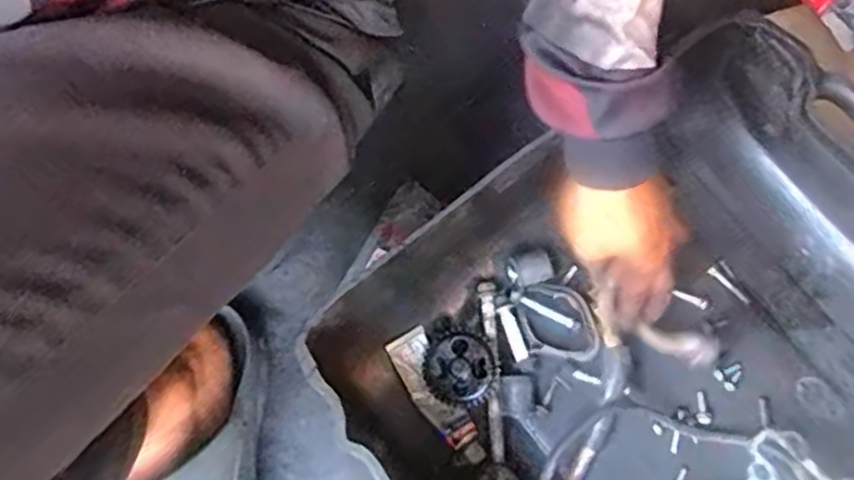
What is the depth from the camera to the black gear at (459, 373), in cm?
55.9
